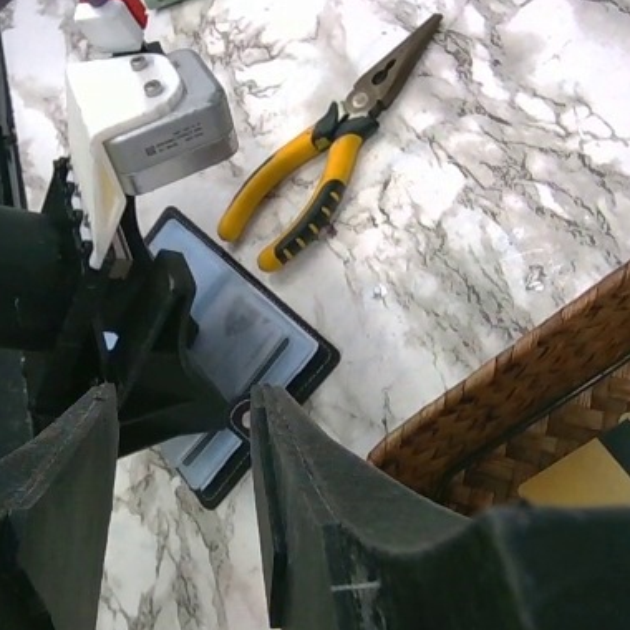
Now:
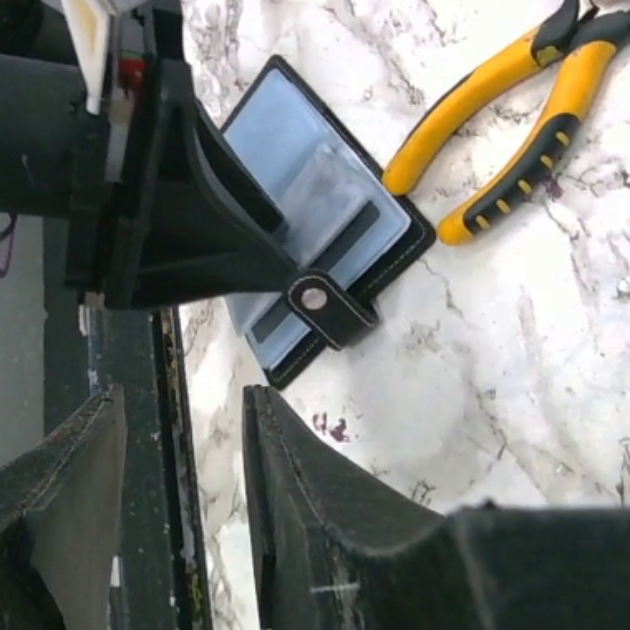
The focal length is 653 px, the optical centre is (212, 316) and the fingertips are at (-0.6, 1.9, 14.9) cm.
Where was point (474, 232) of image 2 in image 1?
[283, 261]
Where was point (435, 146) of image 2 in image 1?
[252, 206]
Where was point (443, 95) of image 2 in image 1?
[256, 170]
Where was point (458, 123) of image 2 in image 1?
[268, 189]
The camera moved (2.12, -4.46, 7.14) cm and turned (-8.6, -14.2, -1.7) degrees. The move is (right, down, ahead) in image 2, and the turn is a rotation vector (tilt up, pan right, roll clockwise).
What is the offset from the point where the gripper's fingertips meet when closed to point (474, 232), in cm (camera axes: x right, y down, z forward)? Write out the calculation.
Same point in image 1: (283, 261)
Lens distortion: small
With the camera's turn undone = (283, 261) rotated by (8.6, 14.2, 1.7) degrees = (463, 158)
Shift in y = 158 - 232 = -74 px
Pixels from centre = 158 - 316 = -158 px
Depth = (focal length * move down - pixels from centre * move ahead) / shift = (653 * (-4.46) - (-158) * 7.14) / (-74) = (-2912.38 - (-1128.12)) / (-74) = -1784.26 / (-74) = 24.1 cm
Right of the camera = (x - centre x) * depth / focal length = (474 - 212) * 24.1 / 653 = 9.7 cm
Down from the camera = (y - centre y) * depth / focal length = (232 - 316) * 24.1 / 653 = -3.1 cm
Offset = (right, down, depth) - fingertips = (9.7, -3.1, 24.1) - (-0.6, 1.9, 14.9) = (10.3, -5.0, 9.2) cm
Between the fingers? no
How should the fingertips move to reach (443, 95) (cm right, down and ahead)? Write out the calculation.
Same point in image 1: (256, 170)
Lens distortion: small
With the camera's turn undone = (256, 170) rotated by (8.6, 14.2, 1.7) degrees = (438, 56)
Shift in y = 56 - 95 = -39 px
Pixels from centre = 56 - 316 = -260 px
Depth = (focal length * move down - pixels from centre * move ahead) / shift = (653 * (-4.46) - (-260) * 7.14) / (-39) = (-2912.38 - (-1856.4)) / (-39) = -1055.98 / (-39) = 27.1 cm
Right of the camera = (x - centre x) * depth / focal length = (443 - 212) * 27.1 / 653 = 9.6 cm
Down from the camera = (y - centre y) * depth / focal length = (95 - 316) * 27.1 / 653 = -9.2 cm
Offset = (right, down, depth) - fingertips = (9.6, -9.2, 27.1) - (-0.6, 1.9, 14.9) = (10.2, -11.1, 12.2) cm
Between the fingers? no
